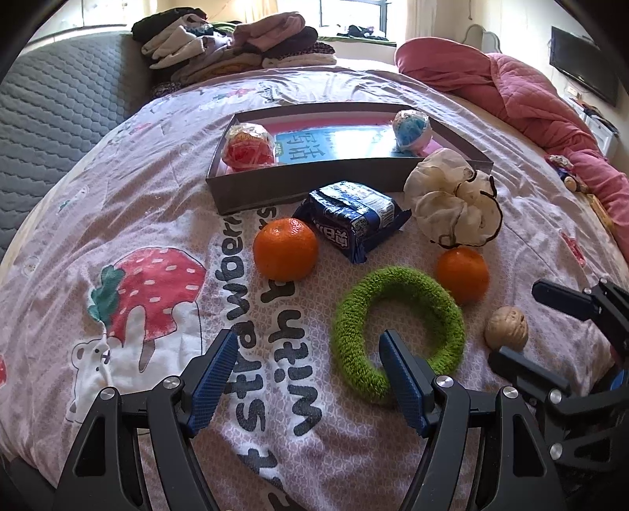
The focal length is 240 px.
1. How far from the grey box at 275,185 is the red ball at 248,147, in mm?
Just about 51mm.
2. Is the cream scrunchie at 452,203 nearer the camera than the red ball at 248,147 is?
yep
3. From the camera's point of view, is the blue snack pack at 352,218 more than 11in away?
nope
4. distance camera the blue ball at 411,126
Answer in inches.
8.8in from the camera.
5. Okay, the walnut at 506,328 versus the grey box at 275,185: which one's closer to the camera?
I'd say the walnut.
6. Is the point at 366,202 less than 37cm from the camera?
yep
